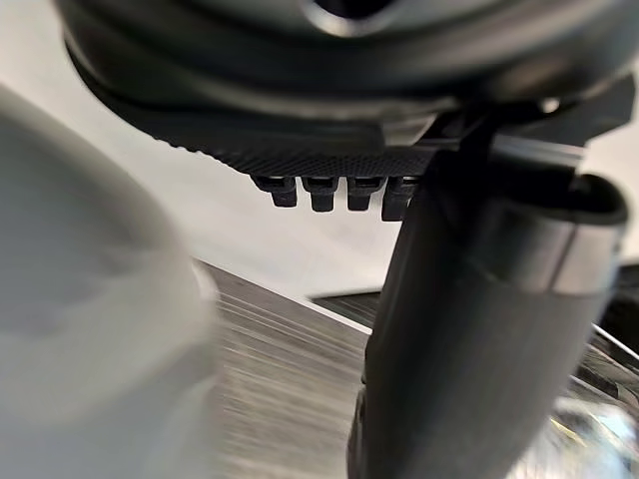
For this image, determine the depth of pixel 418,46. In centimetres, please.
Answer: Estimated at 4.1 centimetres.
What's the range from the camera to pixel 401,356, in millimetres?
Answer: 62 millimetres from the camera.
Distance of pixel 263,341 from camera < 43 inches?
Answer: yes
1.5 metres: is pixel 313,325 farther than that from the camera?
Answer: no
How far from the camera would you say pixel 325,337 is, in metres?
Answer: I'd estimate 0.798 metres.
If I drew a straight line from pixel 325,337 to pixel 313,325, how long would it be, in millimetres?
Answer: About 52 millimetres apart.
